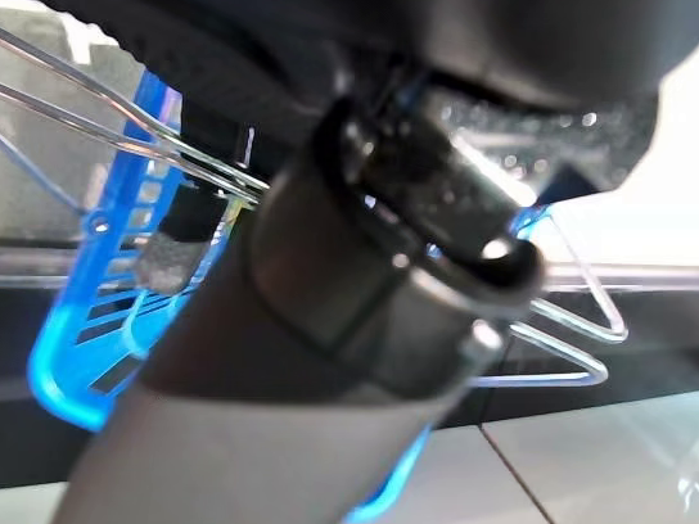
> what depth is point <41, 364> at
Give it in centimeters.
22.2
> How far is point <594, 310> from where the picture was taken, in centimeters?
68.7
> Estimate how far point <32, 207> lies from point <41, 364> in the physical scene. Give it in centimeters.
36.4
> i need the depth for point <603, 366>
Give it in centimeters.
74.0
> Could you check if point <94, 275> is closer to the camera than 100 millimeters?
No.
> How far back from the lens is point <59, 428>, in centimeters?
47.0
